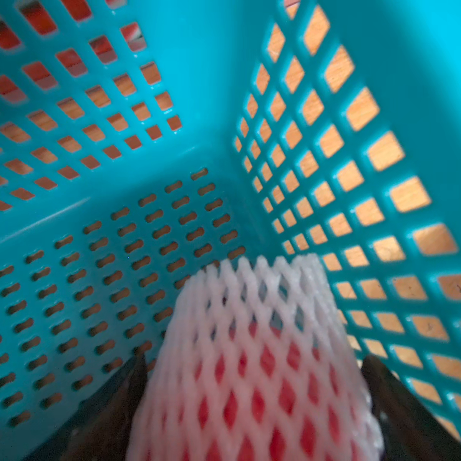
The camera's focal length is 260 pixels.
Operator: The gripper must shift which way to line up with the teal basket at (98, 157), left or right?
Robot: Left.
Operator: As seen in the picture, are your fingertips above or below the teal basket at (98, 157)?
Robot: Below.
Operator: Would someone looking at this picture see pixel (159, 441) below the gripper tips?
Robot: Yes.
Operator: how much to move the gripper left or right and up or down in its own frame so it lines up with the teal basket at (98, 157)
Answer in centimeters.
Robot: Left by 7 cm and up by 6 cm.
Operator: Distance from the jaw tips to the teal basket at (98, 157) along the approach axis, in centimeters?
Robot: 6 cm.
